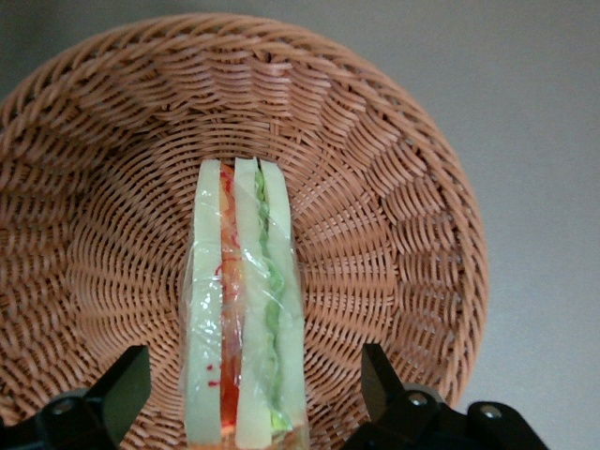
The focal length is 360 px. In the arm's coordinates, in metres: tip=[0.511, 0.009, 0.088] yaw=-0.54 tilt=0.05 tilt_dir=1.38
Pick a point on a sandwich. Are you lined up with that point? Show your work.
Sandwich: at (244, 309)
Going straight down, the gripper lands at: (275, 346)
Gap right in the picture ~ -0.012 m
Gap up in the picture ~ 0.021 m
Picture right, in the arm's axes = (cos(yaw), sin(yaw)) = (cos(-0.54), sin(-0.54)) = (0.858, -0.514)
Picture up, in the arm's axes = (-sin(yaw), cos(yaw)) = (0.514, 0.858)
Move = gap right * picture right + gap up * picture up = -0.012 * (0.858, -0.514) + 0.021 * (0.514, 0.858) = (0.000, 0.024) m
New position = tip + move = (0.511, 0.009) + (0.000, 0.024) = (0.511, 0.033) m
Length of the move = sqrt(0.000**2 + 0.024**2) = 0.024 m
Lined up (within 0.02 m)? 0.024 >= 0.02, so no
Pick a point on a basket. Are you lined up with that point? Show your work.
Basket: at (394, 234)
Going straight down, the gripper lands at: (275, 346)
Gap right in the picture ~ 0.069 m
Gap up in the picture ~ 0.040 m
Picture right, in the arm's axes = (cos(yaw), sin(yaw)) = (cos(-0.54), sin(-0.54)) = (0.858, -0.514)
Picture up, in the arm's axes = (-sin(yaw), cos(yaw)) = (0.514, 0.858)
Move = gap right * picture right + gap up * picture up = 0.069 * (0.858, -0.514) + 0.040 * (0.514, 0.858) = (0.080, -0.001) m
New position = tip + move = (0.511, 0.009) + (0.080, -0.001) = (0.591, 0.008) m
Length of the move = sqrt(0.080**2 + (-0.001)**2) = 0.080 m
Lined up (within 0.02 m)? 0.080 >= 0.02, so no
